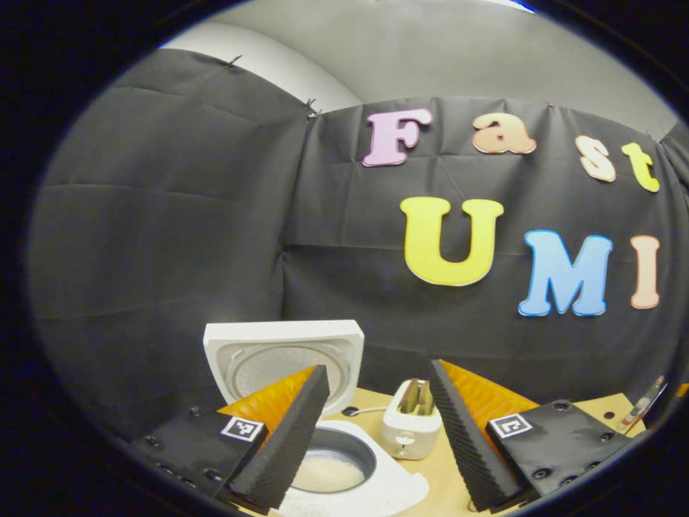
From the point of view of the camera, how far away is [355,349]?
1.233 feet

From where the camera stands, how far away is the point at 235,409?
0.270 ft

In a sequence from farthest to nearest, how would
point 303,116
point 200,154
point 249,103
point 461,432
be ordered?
point 303,116
point 249,103
point 200,154
point 461,432

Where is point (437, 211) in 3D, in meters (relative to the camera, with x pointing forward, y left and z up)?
(0.757, -0.321, 0.189)

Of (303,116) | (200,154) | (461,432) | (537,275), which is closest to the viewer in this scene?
(461,432)

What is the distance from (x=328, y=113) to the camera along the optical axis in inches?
41.68

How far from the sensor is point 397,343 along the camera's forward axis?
2.602 feet

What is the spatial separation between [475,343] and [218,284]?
949 millimetres

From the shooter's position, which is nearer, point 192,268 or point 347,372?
point 347,372

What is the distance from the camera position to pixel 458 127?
2.396 ft

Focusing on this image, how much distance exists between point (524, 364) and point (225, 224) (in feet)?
4.06

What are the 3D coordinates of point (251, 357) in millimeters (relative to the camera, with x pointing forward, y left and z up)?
(310, 147, -169)

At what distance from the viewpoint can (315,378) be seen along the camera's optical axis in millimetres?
126

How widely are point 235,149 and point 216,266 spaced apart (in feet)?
1.74

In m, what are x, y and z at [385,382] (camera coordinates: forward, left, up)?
(0.805, -0.147, -0.565)

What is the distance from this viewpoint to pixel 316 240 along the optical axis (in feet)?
3.23

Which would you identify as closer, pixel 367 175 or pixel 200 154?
pixel 200 154

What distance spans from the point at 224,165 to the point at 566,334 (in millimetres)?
1434

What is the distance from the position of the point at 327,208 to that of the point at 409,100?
735 mm

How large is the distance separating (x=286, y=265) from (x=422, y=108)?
3.409ft

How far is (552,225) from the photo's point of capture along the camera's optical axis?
544mm

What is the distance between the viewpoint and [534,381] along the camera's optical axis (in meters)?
0.52

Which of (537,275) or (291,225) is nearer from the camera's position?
(537,275)
